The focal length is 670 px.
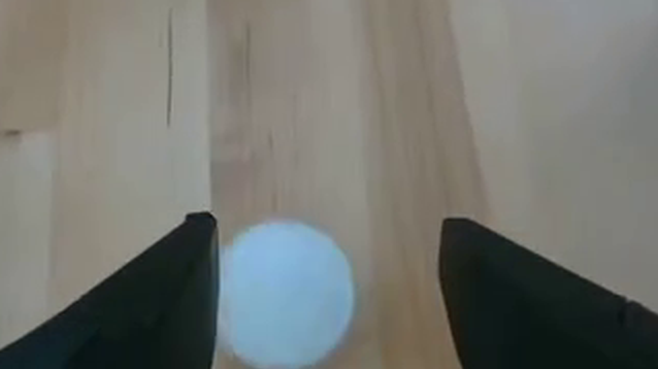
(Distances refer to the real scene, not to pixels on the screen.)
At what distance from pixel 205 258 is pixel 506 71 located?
0.135 metres

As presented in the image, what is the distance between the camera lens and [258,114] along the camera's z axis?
194 mm

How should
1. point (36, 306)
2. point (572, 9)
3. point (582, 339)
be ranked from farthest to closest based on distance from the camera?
point (572, 9) → point (36, 306) → point (582, 339)

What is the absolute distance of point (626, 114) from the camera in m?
0.198

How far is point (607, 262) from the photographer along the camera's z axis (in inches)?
7.48

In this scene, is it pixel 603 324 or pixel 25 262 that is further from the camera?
pixel 25 262

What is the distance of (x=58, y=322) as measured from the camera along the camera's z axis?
0.069 m

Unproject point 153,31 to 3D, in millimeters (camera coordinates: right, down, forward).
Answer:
(-54, -47, 197)

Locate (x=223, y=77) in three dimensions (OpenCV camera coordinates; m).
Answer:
(-0.032, -0.032, 0.195)

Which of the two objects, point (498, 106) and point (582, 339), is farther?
point (498, 106)

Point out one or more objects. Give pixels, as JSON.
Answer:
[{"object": "white cap", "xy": [283, 297]}]

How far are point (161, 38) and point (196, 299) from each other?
0.130m

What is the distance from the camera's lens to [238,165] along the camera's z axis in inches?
7.51

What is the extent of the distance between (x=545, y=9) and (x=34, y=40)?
0.156 metres

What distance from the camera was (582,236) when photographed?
19.1 cm

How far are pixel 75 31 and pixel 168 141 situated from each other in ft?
0.152

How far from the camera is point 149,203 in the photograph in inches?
7.39

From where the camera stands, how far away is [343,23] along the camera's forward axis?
0.657 feet
